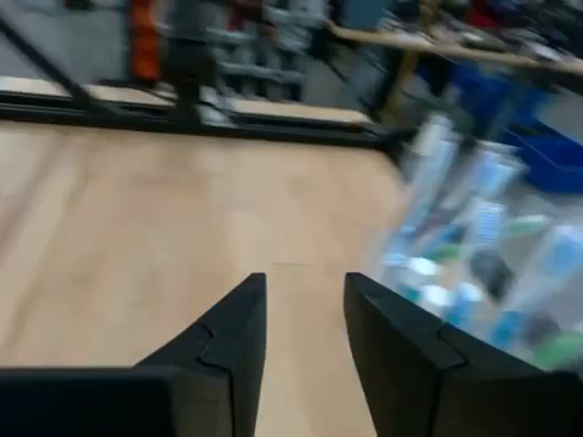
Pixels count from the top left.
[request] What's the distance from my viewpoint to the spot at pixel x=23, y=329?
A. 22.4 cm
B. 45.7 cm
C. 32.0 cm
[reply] C
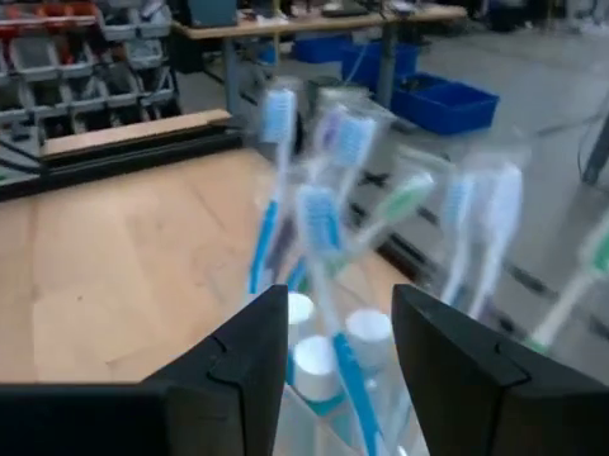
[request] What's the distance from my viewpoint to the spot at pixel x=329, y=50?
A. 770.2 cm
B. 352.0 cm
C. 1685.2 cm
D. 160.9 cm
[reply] B
